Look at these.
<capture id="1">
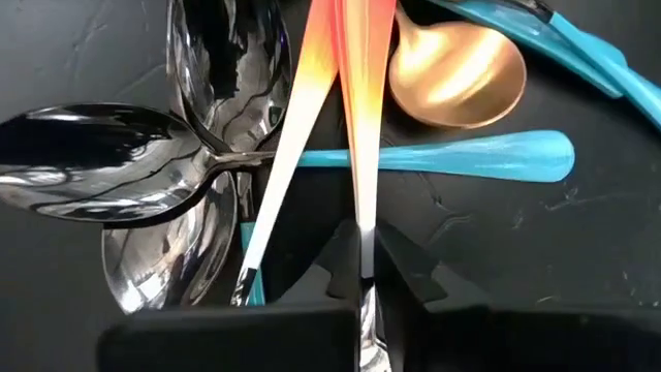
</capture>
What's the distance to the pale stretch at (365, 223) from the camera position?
0.099 m
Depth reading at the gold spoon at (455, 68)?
0.112 m
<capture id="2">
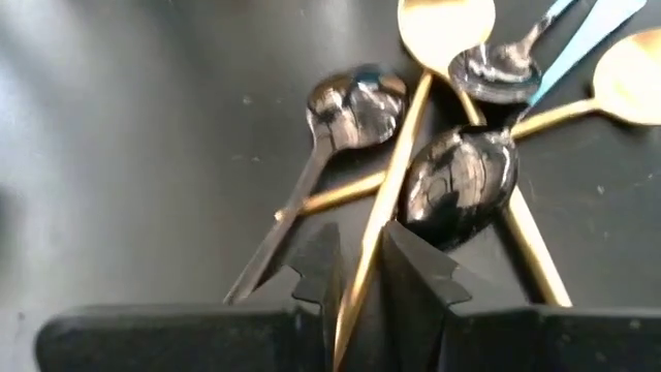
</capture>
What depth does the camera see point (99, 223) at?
0.134 m
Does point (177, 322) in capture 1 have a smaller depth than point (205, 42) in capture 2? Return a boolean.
True
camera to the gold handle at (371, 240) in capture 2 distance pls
0.113 m
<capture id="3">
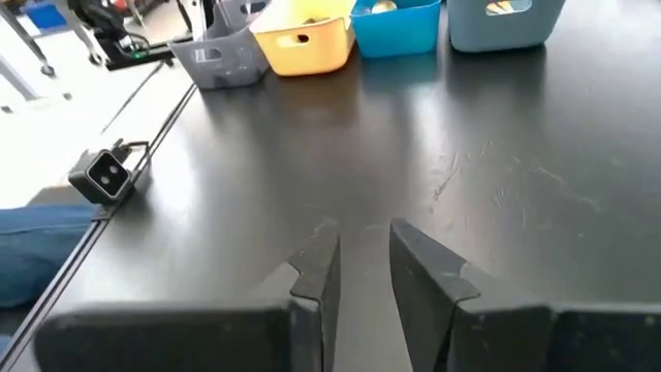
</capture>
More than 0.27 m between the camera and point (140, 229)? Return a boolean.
True
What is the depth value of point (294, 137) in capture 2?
0.144 m
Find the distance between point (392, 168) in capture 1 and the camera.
0.114 m
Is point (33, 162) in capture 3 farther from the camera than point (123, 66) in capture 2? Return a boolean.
True
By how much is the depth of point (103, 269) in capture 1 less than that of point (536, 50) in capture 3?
0.316 m
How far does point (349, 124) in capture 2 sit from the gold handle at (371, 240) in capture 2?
0.045 m
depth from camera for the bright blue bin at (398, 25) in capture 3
0.461 m
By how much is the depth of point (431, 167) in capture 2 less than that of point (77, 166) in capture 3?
0.245 m
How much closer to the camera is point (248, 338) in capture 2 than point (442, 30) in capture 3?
0.488 m
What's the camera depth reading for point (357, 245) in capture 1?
0.084 m
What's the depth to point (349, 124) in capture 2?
0.129 m
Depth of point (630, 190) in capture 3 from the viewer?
0.255 m
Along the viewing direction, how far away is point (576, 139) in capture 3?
0.304 m
